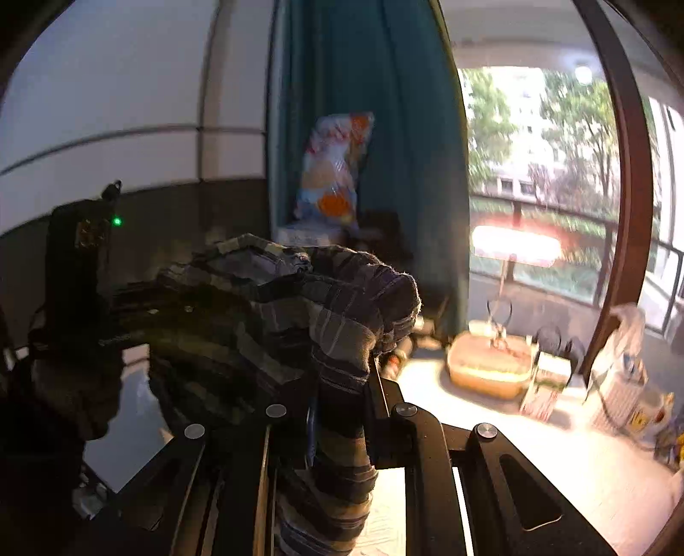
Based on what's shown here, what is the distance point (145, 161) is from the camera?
37.2cm

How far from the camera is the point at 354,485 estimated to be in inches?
3.41

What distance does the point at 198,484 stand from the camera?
0.045 metres

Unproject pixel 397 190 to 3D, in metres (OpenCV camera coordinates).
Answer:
(0.125, -0.221, 0.528)

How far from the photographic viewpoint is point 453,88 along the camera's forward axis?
309mm

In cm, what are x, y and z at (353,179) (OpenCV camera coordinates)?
(3.2, -26.5, 57.8)

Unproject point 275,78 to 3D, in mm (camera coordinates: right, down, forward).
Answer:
(-165, -557, 502)

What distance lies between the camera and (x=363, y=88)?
1.652ft

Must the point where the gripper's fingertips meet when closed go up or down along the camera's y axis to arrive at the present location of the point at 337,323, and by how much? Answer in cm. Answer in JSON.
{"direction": "up", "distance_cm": 2.5}

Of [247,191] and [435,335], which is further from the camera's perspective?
[247,191]

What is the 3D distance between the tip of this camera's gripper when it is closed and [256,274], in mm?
66

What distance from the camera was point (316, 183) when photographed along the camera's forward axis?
1.887 feet

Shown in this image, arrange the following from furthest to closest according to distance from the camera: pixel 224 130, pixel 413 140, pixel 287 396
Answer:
1. pixel 224 130
2. pixel 413 140
3. pixel 287 396

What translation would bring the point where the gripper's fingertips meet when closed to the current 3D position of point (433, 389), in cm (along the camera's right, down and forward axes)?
(16.6, 13.6, 29.9)

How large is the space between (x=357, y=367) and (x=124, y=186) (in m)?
0.555

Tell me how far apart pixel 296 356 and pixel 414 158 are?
47.0cm

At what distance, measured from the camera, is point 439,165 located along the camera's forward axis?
408 mm

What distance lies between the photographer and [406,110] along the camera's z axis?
1.349 ft

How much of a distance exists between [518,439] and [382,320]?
0.391 meters

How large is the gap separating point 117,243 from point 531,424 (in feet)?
2.709

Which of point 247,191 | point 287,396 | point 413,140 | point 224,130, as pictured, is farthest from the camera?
point 247,191

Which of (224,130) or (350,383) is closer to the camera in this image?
(350,383)

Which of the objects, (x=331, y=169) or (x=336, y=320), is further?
(x=331, y=169)

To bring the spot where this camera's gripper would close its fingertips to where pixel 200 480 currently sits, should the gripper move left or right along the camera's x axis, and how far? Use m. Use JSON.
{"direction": "left", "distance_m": 0.036}

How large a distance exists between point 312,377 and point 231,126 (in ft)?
2.084

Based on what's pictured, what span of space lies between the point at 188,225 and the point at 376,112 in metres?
0.505

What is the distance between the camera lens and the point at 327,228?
0.566m
